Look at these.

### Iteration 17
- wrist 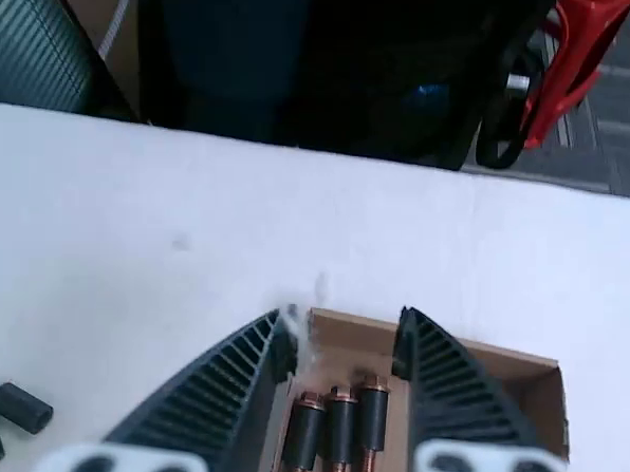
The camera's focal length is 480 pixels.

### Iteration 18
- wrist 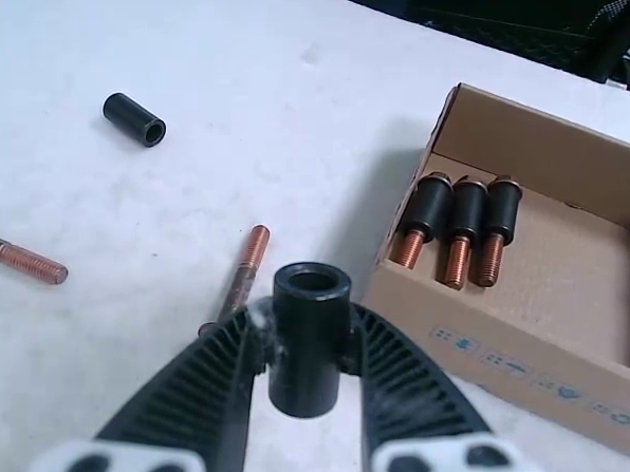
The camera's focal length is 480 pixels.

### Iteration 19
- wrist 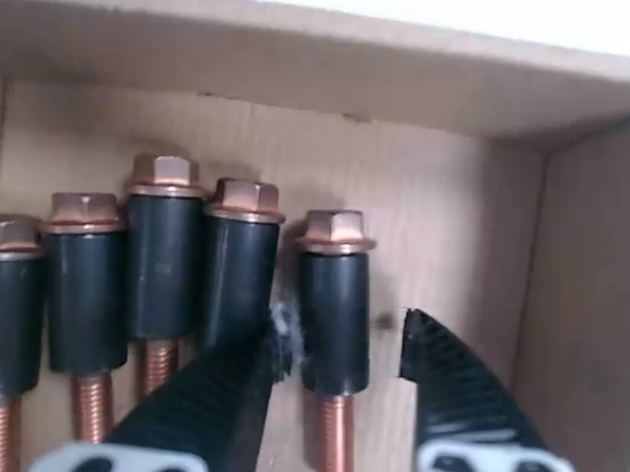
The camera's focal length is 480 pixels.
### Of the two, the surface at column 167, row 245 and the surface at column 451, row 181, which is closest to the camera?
the surface at column 167, row 245

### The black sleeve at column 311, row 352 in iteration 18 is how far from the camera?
0.121 m

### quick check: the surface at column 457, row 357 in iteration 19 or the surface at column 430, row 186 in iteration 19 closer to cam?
the surface at column 457, row 357 in iteration 19

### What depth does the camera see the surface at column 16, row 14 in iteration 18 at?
0.338 m

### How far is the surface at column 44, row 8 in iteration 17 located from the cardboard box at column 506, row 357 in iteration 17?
1.017 m

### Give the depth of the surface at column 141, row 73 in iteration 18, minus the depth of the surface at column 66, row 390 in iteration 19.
0.181 m

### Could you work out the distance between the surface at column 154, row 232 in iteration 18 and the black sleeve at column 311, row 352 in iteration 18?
0.143 m

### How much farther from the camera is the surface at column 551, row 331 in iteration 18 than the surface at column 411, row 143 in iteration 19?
0.094 m

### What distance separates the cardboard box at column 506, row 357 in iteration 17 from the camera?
0.259 m

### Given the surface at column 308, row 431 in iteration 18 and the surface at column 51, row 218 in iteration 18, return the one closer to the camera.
the surface at column 308, row 431 in iteration 18

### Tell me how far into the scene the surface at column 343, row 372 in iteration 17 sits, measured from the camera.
0.290 m

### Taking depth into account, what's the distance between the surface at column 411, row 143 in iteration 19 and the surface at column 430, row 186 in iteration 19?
0.013 m

